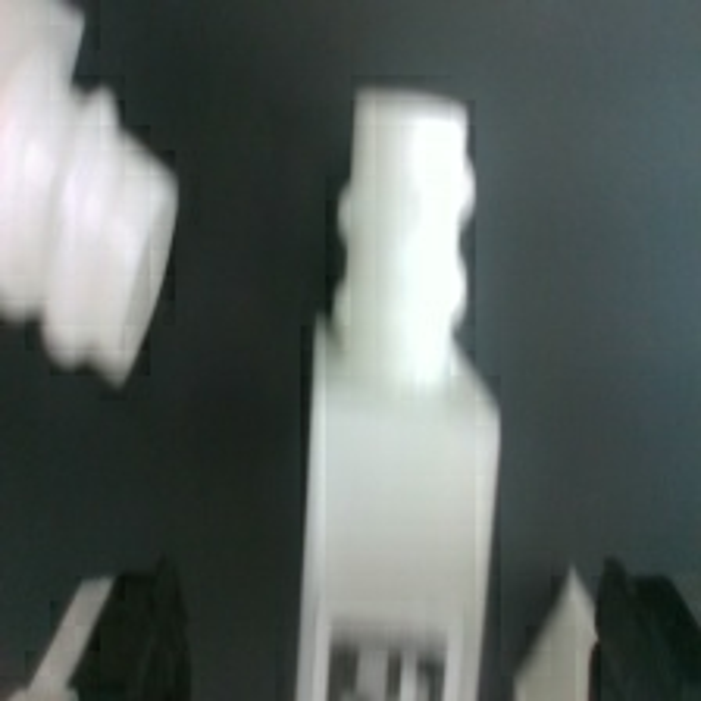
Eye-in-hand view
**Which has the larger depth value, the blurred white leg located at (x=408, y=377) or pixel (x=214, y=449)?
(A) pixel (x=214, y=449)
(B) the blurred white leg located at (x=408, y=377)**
A

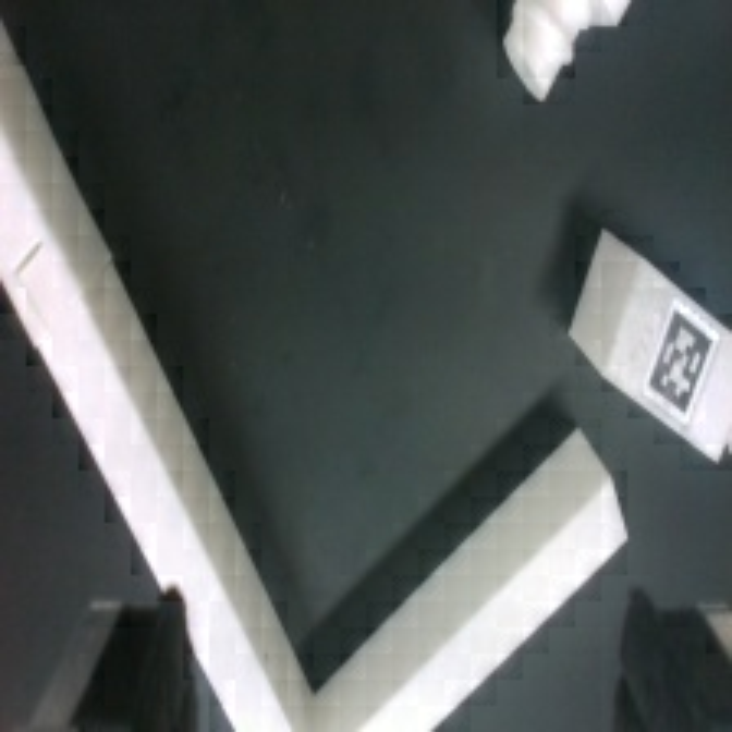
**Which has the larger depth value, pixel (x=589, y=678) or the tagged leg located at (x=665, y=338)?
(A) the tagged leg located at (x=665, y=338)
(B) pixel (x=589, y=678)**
B

